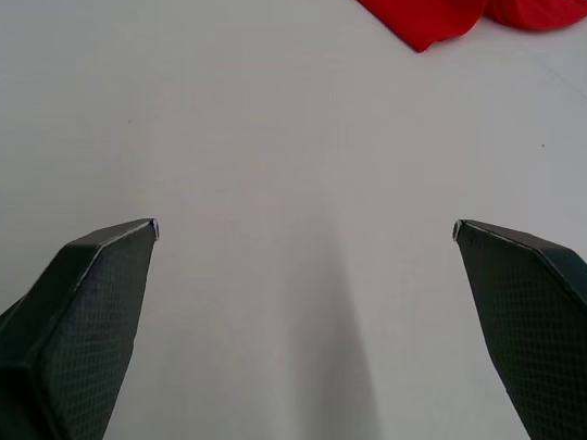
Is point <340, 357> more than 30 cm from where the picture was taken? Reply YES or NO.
NO
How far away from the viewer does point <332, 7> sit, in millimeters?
254 mm
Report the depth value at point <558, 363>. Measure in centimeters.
6.5 cm
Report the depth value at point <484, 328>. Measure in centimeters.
8.9 cm
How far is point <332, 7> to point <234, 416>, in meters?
0.234 m
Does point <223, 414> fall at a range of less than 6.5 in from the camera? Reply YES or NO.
YES
